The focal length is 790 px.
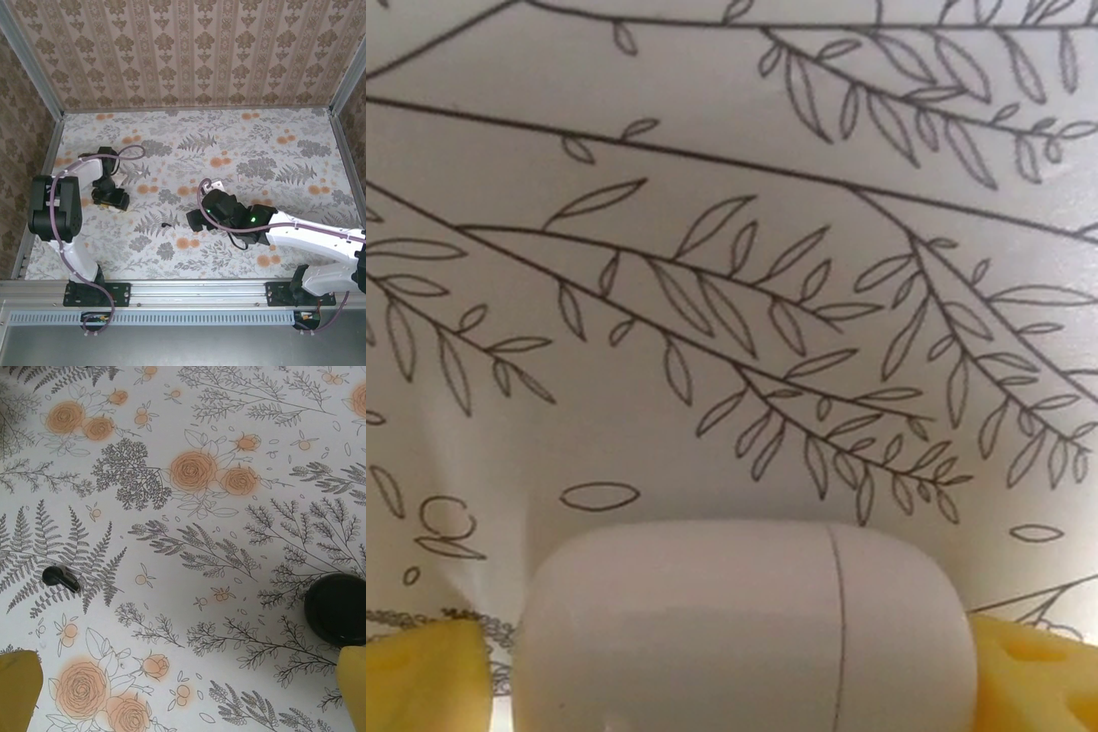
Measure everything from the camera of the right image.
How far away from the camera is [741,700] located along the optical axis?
0.234 feet

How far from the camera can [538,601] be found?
77 mm

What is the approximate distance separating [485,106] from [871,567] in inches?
2.16

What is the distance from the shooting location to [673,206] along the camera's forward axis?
6.7cm

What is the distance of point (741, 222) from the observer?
68mm

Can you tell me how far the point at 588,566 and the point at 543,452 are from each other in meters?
0.012

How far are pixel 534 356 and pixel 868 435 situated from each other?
0.034 m

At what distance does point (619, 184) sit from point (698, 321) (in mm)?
14

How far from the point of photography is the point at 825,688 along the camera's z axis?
0.072 m

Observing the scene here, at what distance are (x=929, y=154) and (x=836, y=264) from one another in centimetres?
1.2

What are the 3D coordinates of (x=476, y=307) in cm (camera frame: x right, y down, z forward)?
(-2.3, -0.5, 7.1)

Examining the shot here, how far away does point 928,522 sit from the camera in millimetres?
86

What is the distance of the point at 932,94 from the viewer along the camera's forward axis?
0.064m

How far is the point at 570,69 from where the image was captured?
0.061 metres

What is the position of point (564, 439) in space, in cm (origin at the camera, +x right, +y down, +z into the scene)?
(-1.7, 0.7, 7.8)

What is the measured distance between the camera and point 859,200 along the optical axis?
6.8cm

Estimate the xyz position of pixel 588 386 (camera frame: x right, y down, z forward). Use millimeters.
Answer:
(-14, 2, 75)

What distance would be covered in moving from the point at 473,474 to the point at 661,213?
0.113 ft
